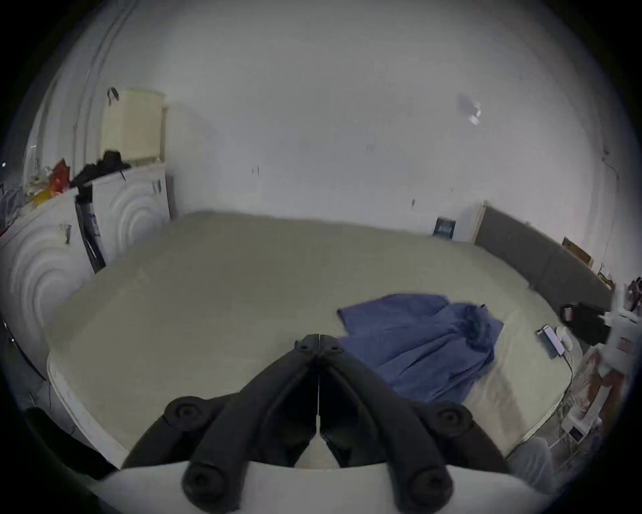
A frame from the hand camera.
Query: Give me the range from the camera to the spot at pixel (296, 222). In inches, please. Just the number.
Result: 39.3
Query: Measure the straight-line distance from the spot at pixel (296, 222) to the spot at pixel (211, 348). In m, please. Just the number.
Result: 0.793
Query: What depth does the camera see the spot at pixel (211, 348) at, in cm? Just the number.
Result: 29.9
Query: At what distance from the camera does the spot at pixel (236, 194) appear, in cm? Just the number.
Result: 104.9
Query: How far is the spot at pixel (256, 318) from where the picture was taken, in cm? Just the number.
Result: 38.8
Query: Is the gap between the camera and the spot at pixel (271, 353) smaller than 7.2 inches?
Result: no
